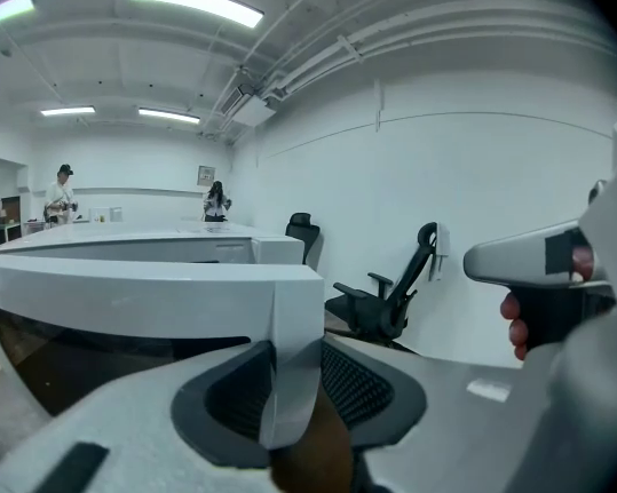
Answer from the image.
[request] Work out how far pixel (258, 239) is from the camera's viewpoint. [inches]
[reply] 8.7 in
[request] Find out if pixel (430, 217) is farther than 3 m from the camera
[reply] no
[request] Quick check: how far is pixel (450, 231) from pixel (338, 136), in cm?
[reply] 157.7 cm
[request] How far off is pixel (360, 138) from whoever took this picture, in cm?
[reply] 169.8 cm
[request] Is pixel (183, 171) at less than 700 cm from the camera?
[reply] yes
